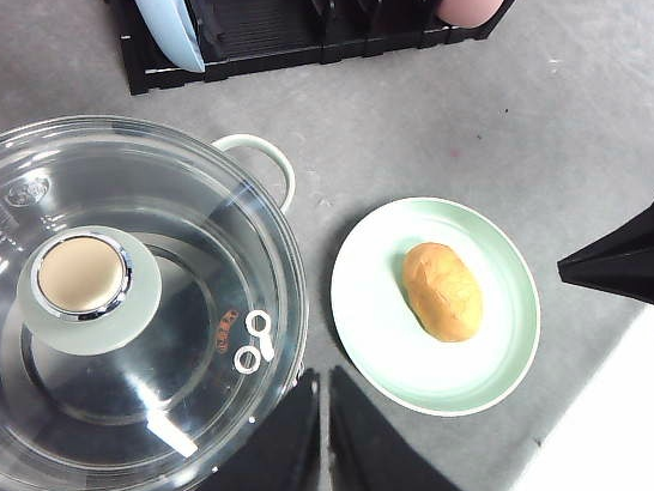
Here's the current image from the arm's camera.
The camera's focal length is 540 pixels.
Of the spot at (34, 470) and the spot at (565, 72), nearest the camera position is the spot at (34, 470).
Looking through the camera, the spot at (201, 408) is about 15.5 inches away.
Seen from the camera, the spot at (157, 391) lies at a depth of 16.1 inches.
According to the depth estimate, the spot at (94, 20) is 21.2 inches from the camera.
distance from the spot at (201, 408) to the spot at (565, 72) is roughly 22.1 inches
